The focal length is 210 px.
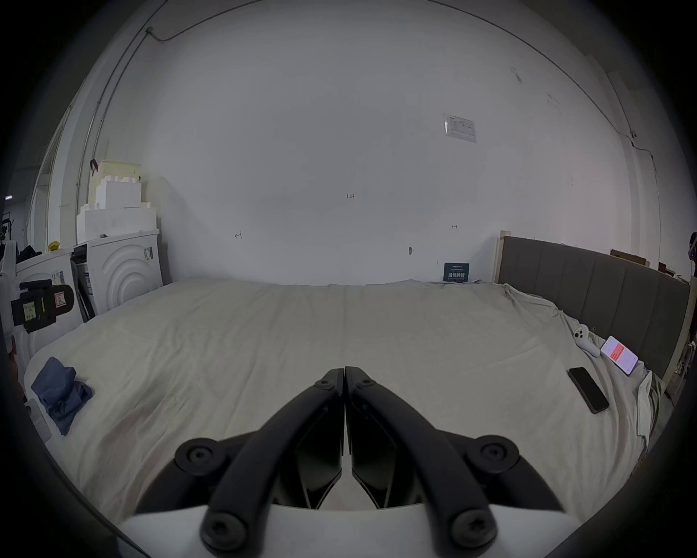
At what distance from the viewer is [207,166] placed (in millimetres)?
946

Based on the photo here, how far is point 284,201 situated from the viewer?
1.02m

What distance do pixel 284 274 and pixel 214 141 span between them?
0.97 meters

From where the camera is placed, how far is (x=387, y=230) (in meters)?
1.08

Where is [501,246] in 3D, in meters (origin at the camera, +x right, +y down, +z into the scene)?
(0.932, -0.205, 1.033)

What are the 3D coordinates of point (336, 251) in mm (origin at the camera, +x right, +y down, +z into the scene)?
(-65, -150, 1098)

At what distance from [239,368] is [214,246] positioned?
0.98 meters

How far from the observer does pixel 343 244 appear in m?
1.09

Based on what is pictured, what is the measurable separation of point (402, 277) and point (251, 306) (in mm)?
797

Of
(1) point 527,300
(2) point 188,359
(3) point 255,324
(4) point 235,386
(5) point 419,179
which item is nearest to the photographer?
(4) point 235,386

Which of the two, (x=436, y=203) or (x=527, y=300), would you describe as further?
(x=436, y=203)

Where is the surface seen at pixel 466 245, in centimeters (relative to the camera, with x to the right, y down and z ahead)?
(70.4, -20.5, 110.2)

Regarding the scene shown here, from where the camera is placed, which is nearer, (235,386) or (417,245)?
(235,386)

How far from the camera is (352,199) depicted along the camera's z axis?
1033mm

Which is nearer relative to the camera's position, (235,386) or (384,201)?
(235,386)

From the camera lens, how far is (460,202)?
3.411ft

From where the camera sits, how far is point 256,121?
0.89 meters

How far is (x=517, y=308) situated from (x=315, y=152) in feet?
3.96

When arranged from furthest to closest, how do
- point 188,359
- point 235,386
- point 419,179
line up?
point 419,179 → point 188,359 → point 235,386

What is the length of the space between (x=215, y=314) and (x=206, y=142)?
3.609 feet

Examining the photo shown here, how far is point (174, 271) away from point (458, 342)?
5.368 ft

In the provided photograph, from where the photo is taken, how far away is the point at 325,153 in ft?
3.17

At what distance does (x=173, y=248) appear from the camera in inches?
41.76
